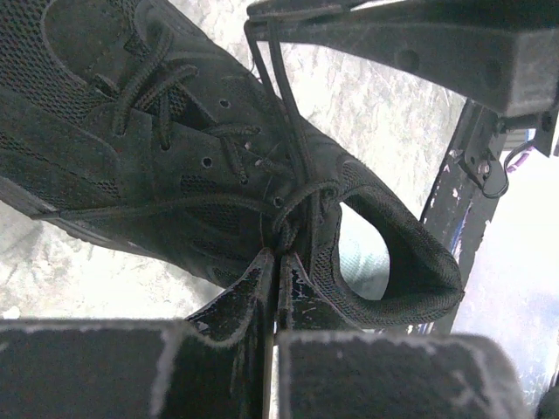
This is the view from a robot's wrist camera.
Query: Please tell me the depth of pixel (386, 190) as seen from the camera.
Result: 183 mm.
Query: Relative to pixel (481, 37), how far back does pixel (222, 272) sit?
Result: 66 mm.
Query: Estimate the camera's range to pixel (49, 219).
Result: 156 mm.
